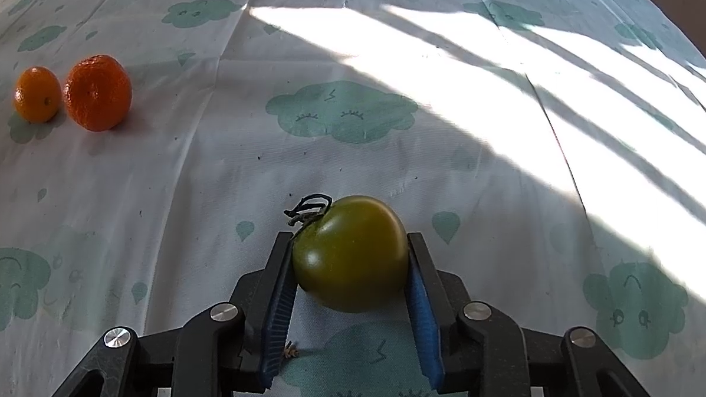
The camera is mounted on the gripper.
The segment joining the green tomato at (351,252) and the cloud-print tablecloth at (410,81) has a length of 4.6in.
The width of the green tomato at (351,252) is 1.3in.
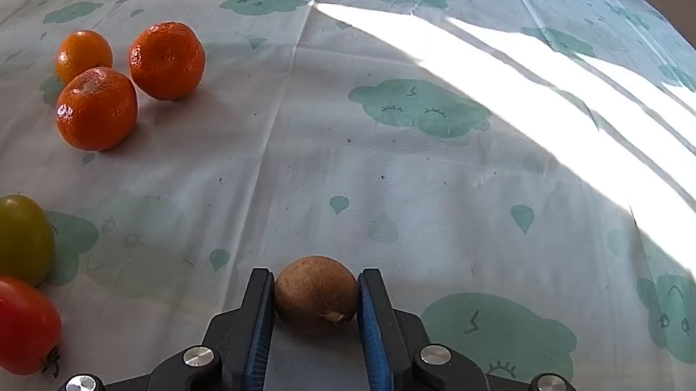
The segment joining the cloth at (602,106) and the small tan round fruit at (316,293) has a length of 8.6in.
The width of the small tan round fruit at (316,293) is 0.9in.
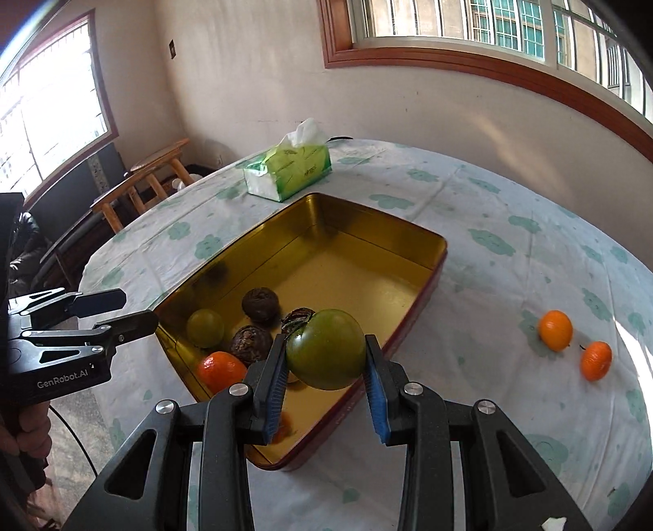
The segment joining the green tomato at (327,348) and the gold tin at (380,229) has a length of 7.7in.
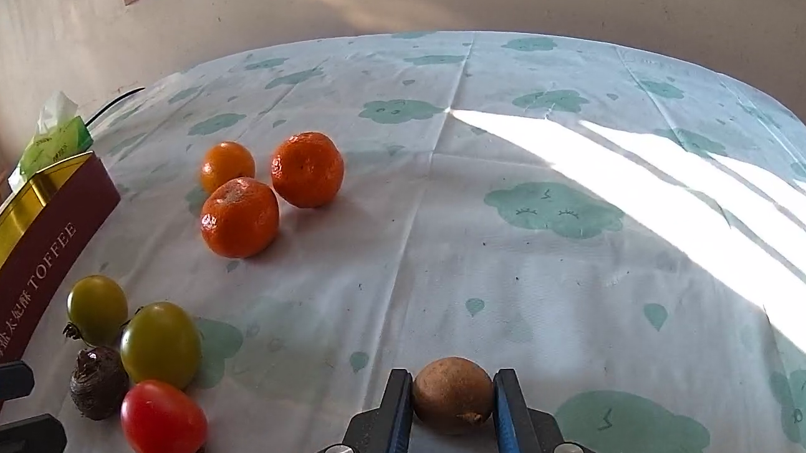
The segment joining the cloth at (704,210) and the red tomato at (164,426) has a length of 10.9in.
